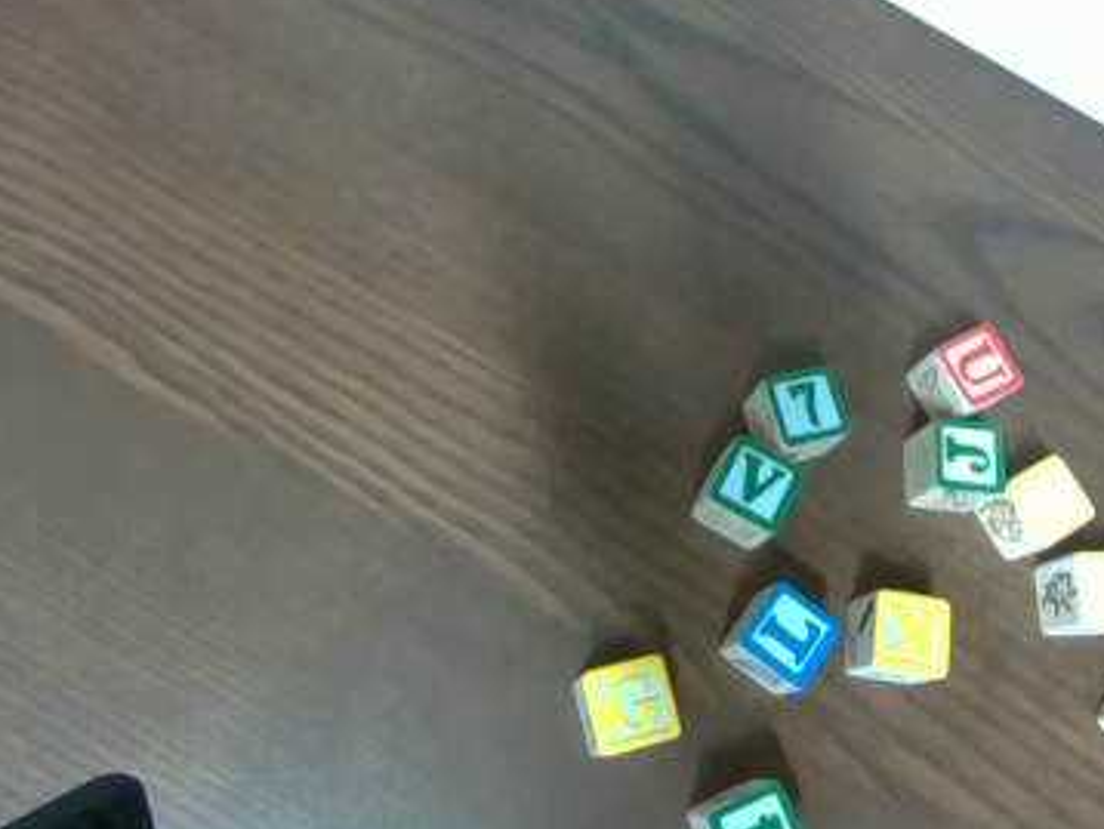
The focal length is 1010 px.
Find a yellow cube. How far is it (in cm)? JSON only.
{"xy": [624, 698], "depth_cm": 35.4}
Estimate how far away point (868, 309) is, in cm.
44.9
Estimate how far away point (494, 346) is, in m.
0.413
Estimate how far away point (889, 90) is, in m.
0.483
